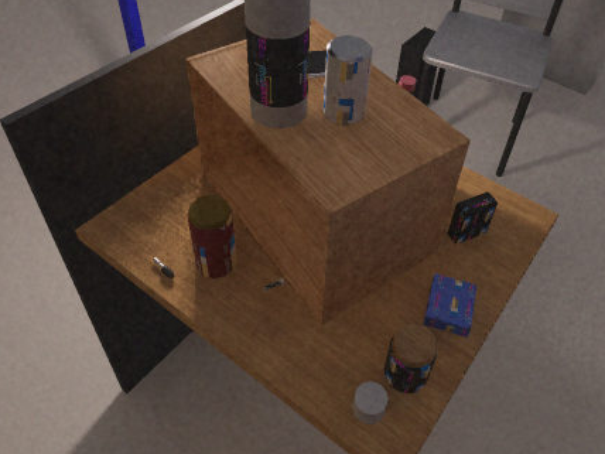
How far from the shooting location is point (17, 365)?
1.748 meters

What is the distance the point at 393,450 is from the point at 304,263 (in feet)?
1.109

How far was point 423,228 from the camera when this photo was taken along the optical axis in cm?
94.6

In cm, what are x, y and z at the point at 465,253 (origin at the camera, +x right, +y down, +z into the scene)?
(30.5, 5.1, 105.2)

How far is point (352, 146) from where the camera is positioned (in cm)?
82.3

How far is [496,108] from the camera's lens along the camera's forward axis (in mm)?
2553

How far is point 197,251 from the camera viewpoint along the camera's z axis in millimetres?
961

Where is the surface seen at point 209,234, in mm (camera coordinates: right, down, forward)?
(-145, 10, 914)

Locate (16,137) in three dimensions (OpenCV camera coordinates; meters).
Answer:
(-0.469, -0.148, 0.960)

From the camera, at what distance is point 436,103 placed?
8.410 feet

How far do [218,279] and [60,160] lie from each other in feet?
1.195

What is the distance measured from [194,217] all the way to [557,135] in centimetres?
205.5

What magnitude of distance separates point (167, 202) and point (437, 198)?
0.526 meters

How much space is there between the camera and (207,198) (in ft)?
3.066

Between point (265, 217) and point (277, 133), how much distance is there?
0.283 m

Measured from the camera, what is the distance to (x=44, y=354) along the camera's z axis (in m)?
1.770

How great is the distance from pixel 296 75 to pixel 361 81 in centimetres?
9.4

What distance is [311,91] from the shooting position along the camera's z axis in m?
0.906
